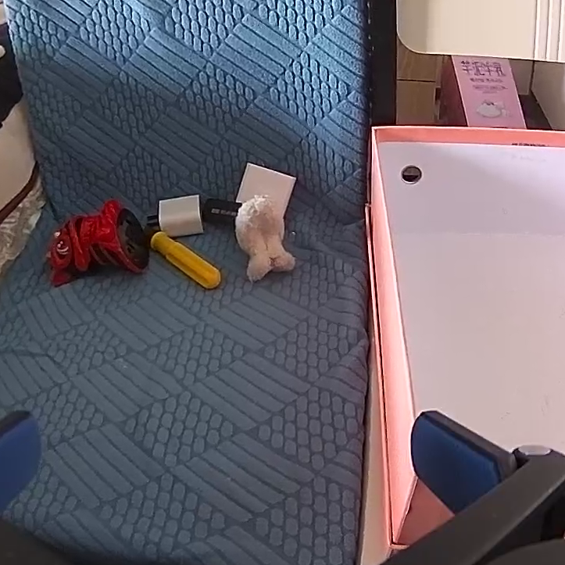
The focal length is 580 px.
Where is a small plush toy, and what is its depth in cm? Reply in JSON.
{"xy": [258, 223], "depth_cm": 48.7}
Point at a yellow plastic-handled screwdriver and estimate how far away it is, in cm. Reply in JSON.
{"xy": [188, 262], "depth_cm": 53.5}
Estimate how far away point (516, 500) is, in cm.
7.0
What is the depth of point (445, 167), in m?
0.496
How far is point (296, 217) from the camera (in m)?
0.580
